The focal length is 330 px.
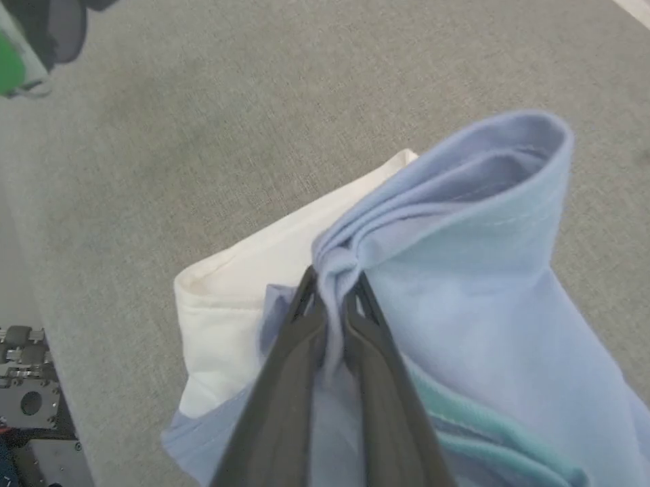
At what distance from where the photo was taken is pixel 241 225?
0.186 metres

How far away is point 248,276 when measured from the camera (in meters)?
0.172

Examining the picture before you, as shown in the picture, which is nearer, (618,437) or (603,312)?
(618,437)

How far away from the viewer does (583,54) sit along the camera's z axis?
229mm

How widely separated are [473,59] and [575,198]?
116mm

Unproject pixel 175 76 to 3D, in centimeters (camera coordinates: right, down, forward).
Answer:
(-10.9, -12.2, 23.9)

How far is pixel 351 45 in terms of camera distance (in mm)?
236

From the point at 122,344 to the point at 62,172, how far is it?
136 millimetres

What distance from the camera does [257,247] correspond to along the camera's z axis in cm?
17.7

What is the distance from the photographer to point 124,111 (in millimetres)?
233

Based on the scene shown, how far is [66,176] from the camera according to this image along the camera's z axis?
0.731 ft

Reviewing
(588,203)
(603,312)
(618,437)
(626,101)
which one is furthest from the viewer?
(626,101)

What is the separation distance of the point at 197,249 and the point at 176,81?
13.6cm

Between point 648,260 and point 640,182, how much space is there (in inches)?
1.92

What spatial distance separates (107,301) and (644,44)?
0.409m

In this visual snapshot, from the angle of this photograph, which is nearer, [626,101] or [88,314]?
[88,314]

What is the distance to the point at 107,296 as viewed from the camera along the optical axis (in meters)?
0.188

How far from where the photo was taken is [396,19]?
9.67 inches

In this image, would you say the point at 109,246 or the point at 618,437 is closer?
the point at 618,437

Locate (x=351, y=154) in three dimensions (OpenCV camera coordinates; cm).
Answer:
(1.6, -5.3, 20.0)

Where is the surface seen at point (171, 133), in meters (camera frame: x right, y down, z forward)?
(-0.102, -0.073, 0.219)

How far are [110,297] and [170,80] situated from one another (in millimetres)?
158

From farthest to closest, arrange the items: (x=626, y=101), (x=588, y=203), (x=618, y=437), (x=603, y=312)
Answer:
(x=626, y=101) > (x=588, y=203) > (x=603, y=312) > (x=618, y=437)
